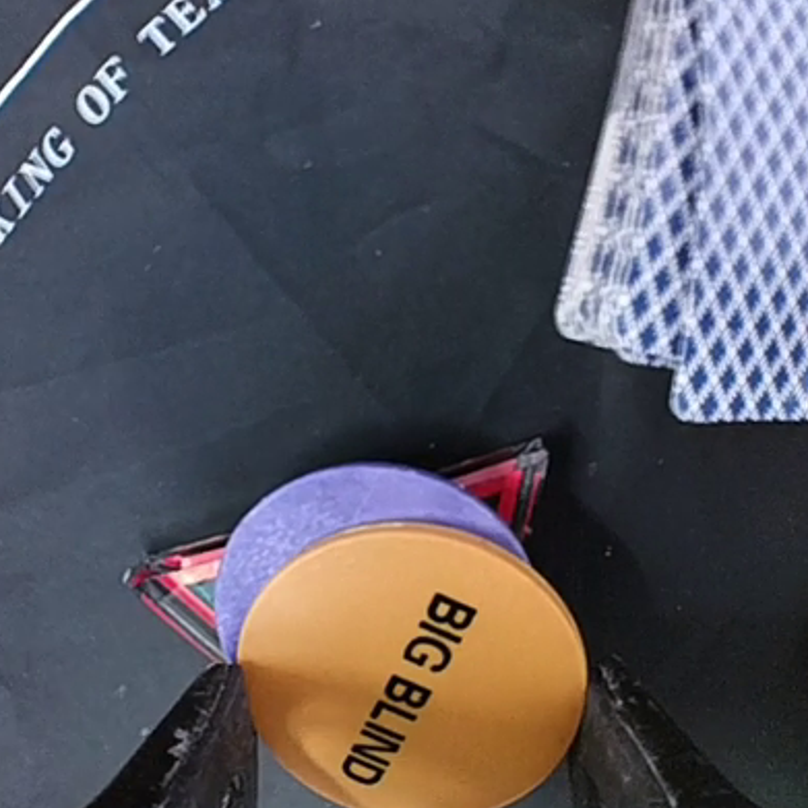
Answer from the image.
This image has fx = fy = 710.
**Question:** which direction should the robot hand go, and how much, to face the orange disc straight on
In cm, please. Answer in a sentence.
**Answer:** Move the gripper 0.0 cm left and 1.7 cm up.

